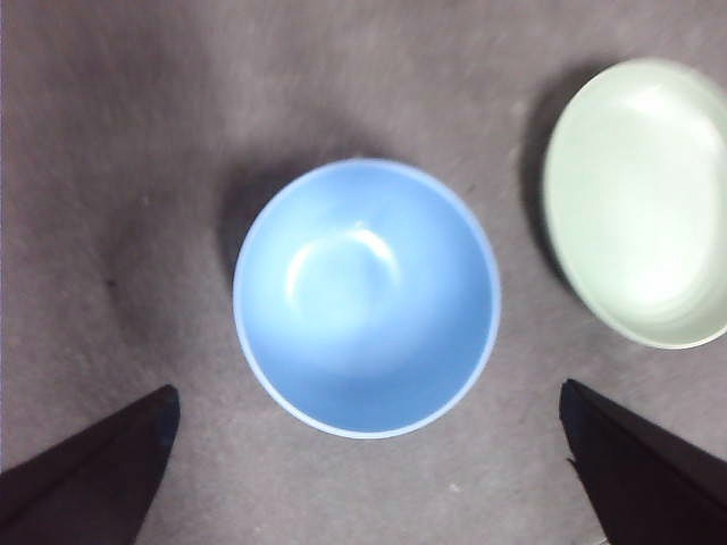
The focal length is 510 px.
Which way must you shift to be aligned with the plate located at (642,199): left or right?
Right!
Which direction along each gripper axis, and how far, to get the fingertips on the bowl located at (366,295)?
Shift 0.4cm to the left, 4.9cm down and 17.7cm forward.
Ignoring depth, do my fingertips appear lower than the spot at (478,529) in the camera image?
No.
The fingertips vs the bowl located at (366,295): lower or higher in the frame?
The fingertips are lower in the frame.
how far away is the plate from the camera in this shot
I'd estimate 37.5cm.
